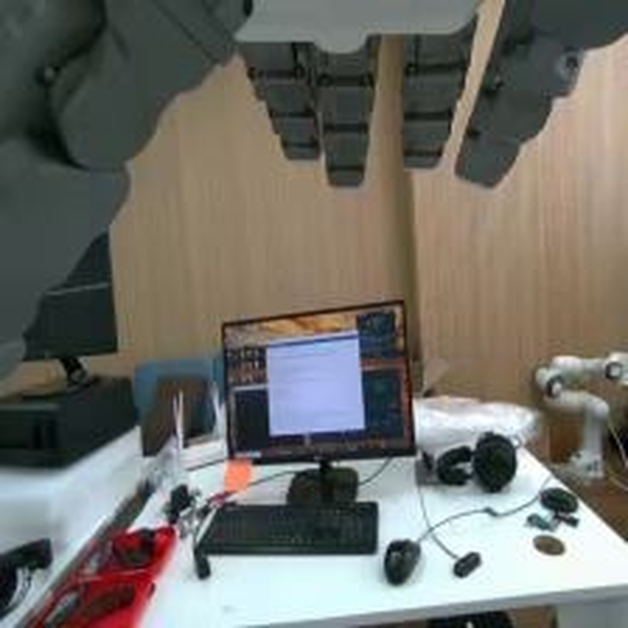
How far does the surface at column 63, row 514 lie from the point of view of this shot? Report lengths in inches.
around 39 in
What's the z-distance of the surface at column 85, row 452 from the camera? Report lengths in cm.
around 112 cm
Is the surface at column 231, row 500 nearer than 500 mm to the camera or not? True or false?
false
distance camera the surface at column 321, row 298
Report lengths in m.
around 2.76 m
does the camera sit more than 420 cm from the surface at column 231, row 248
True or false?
false
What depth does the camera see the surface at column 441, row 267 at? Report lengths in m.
around 2.50 m
